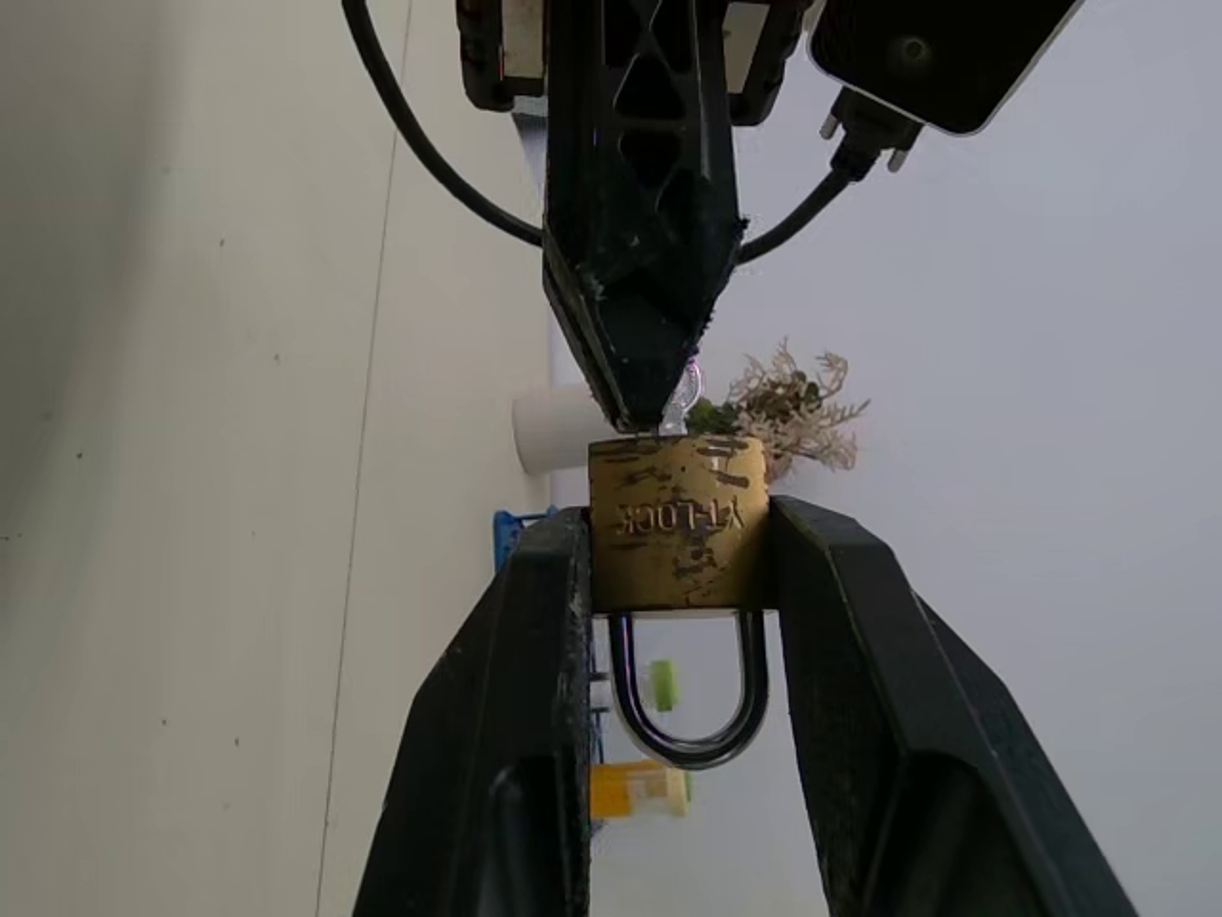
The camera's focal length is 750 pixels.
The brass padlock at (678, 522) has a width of 2.3 centimetres.
